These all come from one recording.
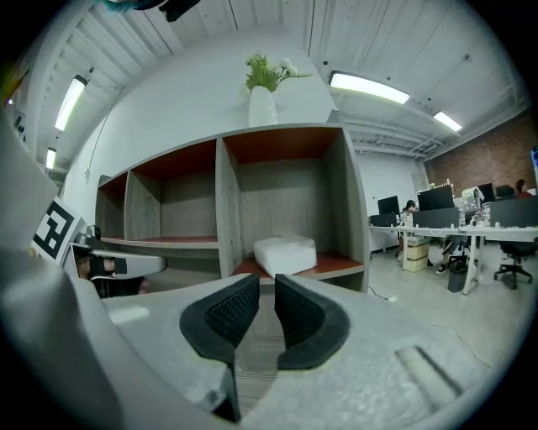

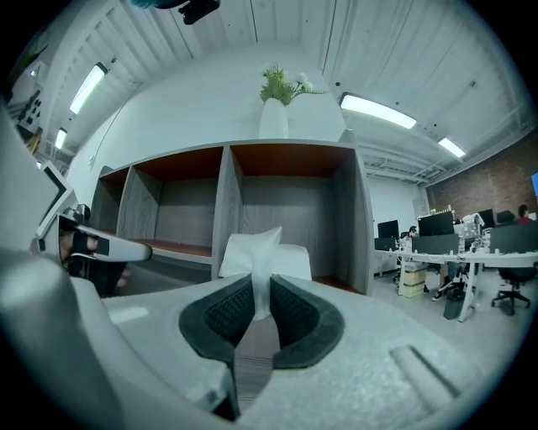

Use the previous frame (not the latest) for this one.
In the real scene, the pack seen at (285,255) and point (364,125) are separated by 308 centimeters, point to point.
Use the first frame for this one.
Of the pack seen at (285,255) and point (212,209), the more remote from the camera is point (212,209).
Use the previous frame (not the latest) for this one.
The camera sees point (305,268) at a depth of 21 centimeters.
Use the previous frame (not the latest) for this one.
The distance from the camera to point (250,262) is 28 centimeters.
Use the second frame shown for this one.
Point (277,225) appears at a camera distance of 31 centimeters.
